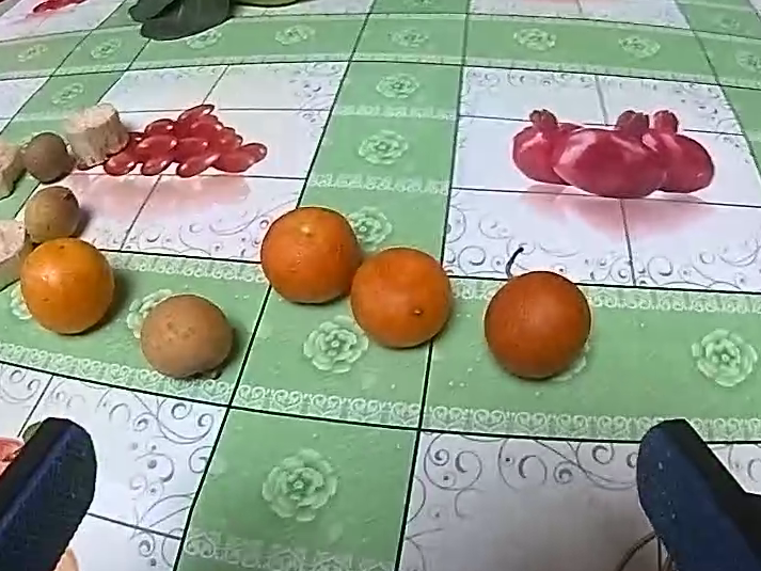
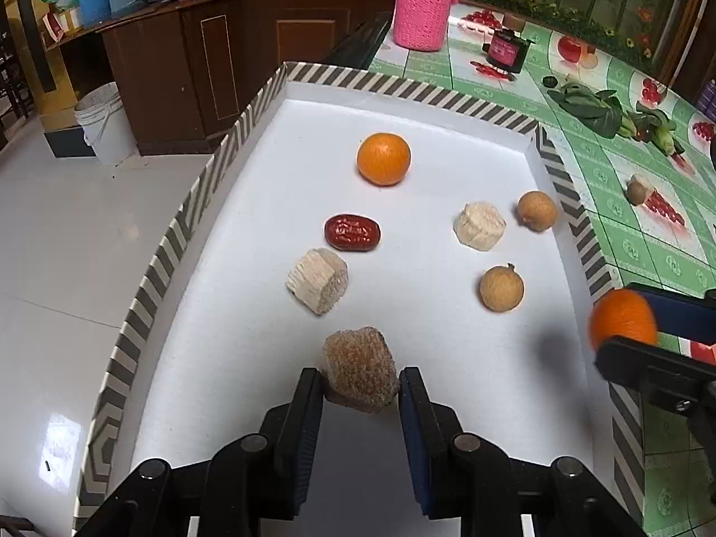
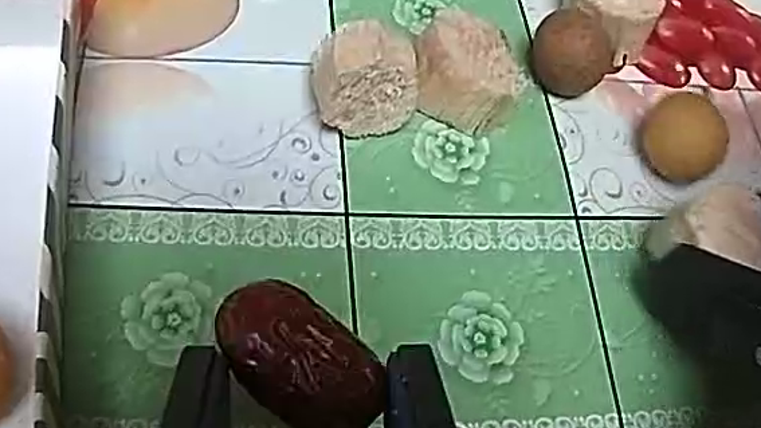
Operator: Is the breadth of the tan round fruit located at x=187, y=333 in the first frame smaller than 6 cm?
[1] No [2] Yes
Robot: 2
